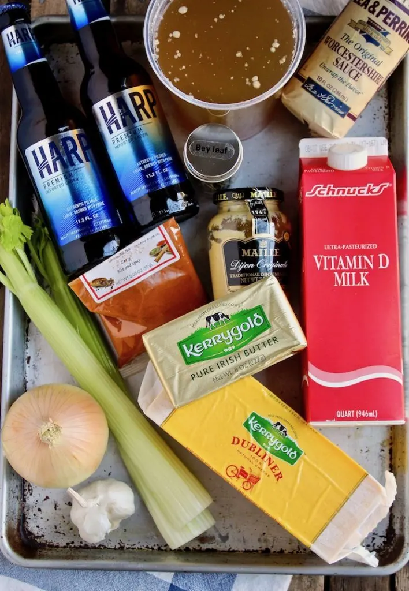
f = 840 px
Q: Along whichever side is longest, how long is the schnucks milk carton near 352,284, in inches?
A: Somewhere around 8.3 inches.
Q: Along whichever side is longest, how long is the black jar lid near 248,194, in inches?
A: Somewhere around 2.1 inches.
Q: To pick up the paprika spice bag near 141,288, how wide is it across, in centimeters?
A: The paprika spice bag near 141,288: about 9.1 centimeters.
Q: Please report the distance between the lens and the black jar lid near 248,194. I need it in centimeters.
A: Close to 64.2 centimeters.
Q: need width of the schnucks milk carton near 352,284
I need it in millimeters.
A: Looks like 69 millimeters.
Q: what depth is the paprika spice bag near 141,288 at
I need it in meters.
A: Around 0.661 meters.
